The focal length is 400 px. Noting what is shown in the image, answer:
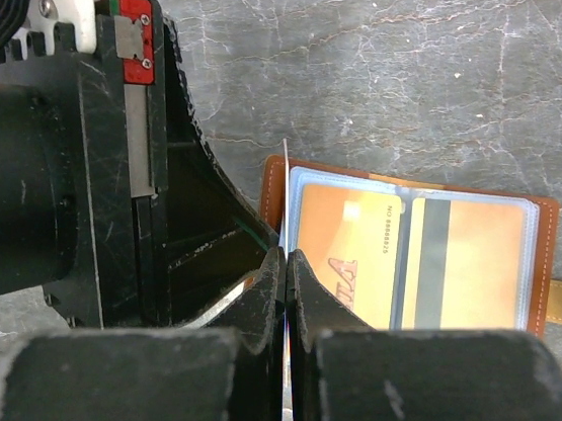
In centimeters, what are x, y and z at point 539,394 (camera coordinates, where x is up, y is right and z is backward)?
(-1.5, 2.0, -3.0)

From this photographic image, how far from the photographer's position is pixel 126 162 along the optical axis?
10.0 cm

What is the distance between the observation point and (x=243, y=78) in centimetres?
23.9

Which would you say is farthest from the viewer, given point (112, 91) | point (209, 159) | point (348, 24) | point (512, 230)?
point (348, 24)

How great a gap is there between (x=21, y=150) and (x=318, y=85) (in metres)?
0.171

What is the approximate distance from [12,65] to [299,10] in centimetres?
16.8

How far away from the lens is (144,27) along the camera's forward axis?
98 millimetres

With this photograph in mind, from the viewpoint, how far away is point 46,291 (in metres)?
0.132

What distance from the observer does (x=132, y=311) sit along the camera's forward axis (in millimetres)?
109

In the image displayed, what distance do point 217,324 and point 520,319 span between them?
176mm

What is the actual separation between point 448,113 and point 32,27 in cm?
19.4

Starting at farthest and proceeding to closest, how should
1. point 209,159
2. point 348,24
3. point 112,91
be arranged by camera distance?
1. point 348,24
2. point 209,159
3. point 112,91

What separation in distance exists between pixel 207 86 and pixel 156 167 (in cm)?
14.9

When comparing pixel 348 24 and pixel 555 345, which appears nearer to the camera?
pixel 555 345

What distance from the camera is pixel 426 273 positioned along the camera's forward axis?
0.202 m

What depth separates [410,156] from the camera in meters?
0.219

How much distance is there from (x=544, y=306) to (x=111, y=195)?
0.206 m

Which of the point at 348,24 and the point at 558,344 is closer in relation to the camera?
the point at 558,344

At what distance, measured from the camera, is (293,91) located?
0.233 metres

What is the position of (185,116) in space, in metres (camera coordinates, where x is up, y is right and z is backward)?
(0.029, -0.030, -0.126)

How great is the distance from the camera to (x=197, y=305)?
0.149 metres

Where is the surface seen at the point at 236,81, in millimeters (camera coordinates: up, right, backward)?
(78, -27, -239)

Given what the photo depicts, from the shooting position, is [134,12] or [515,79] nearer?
[134,12]
